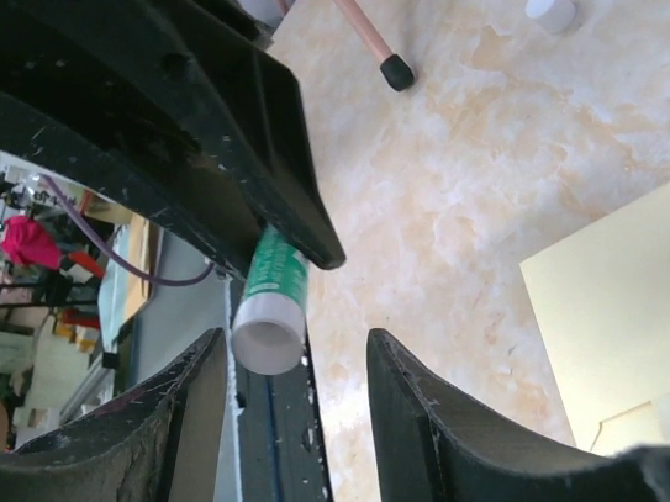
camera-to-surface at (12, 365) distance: 4.829 m
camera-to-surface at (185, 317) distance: 0.682 m
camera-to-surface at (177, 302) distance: 0.717 m
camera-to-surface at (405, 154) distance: 0.415 m
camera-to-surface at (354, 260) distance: 0.432 m
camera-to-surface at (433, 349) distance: 0.344 m
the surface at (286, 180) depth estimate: 0.176 m
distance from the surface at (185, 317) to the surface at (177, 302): 0.044 m
